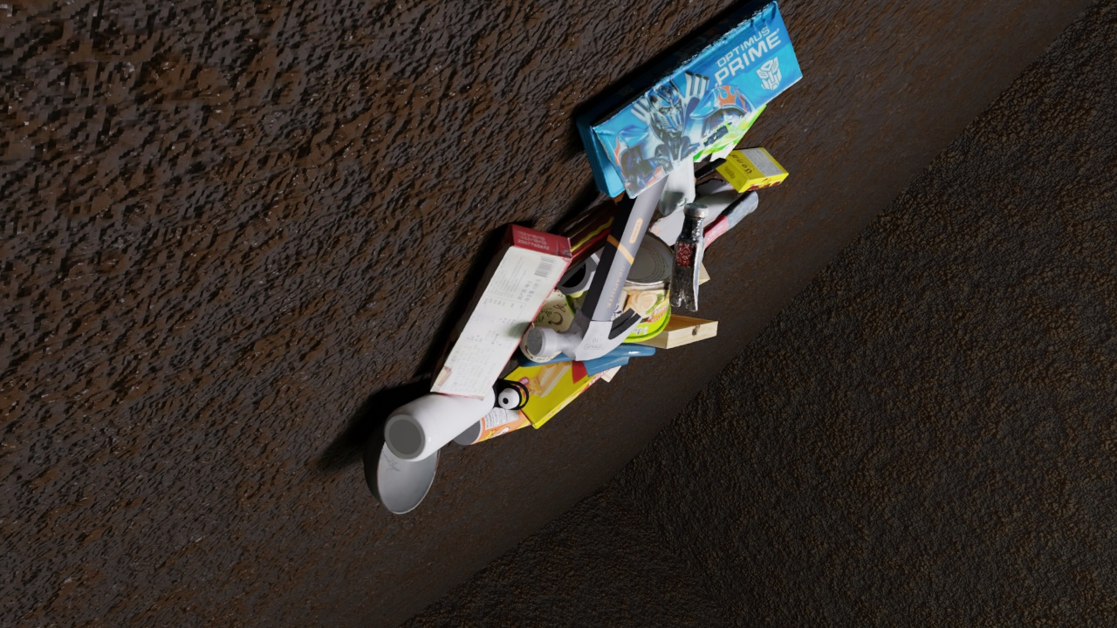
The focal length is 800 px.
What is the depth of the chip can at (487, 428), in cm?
130.8
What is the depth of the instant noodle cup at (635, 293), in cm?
105.1
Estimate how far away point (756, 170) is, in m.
1.161
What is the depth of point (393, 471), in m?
1.026
